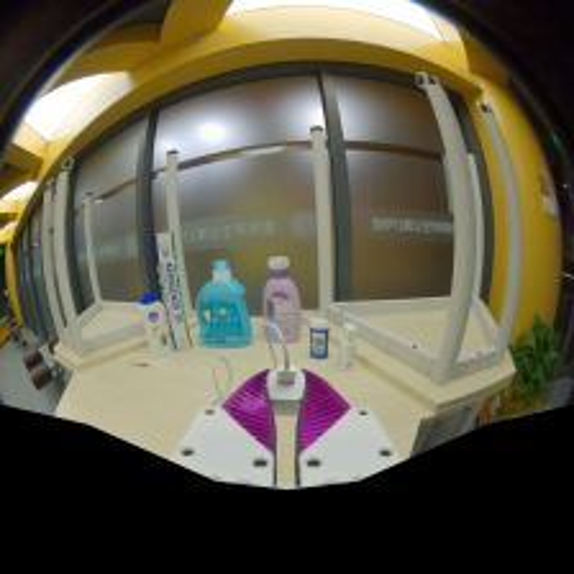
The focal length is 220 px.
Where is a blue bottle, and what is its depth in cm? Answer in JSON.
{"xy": [229, 326], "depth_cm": 68.7}
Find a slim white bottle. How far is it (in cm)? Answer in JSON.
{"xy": [155, 316], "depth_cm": 60.8}
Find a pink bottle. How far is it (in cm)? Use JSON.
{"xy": [283, 303], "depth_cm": 68.9}
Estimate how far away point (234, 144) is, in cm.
87.3
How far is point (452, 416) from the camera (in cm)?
95.4
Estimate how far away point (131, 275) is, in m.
1.092
